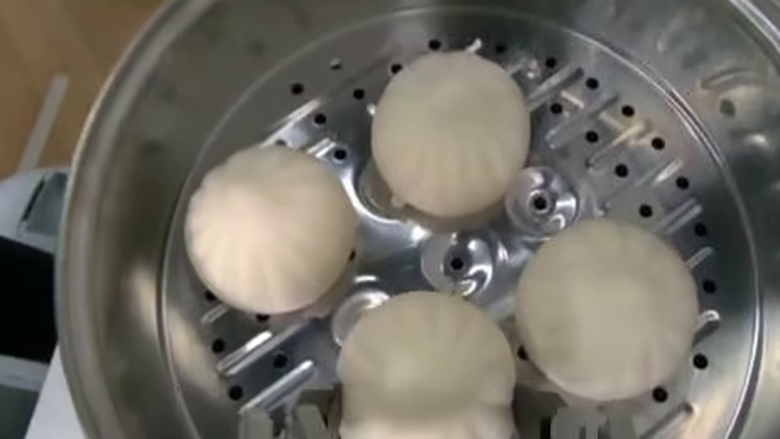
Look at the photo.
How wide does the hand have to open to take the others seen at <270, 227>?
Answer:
7.3 centimeters
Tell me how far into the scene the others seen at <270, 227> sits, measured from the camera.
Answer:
23.2 centimeters
